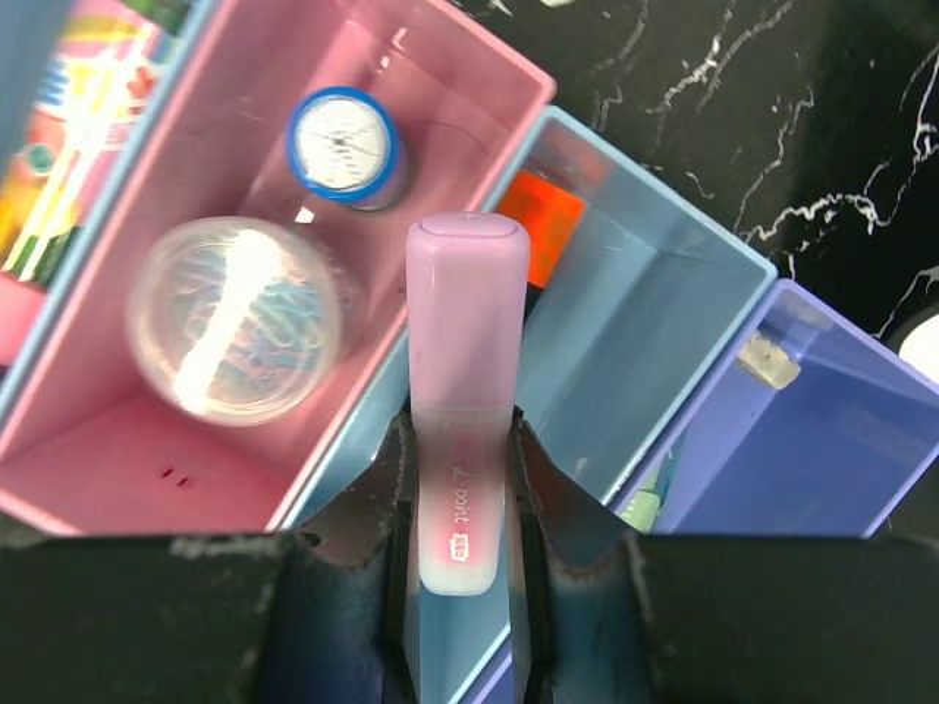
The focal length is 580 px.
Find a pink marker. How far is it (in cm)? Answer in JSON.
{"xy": [467, 257], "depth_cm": 11.6}
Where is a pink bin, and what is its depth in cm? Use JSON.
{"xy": [99, 458], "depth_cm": 17.7}
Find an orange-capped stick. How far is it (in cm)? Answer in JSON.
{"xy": [533, 201], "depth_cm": 19.1}
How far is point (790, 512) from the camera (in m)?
0.19
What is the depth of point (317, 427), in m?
0.22
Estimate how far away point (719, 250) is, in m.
0.15
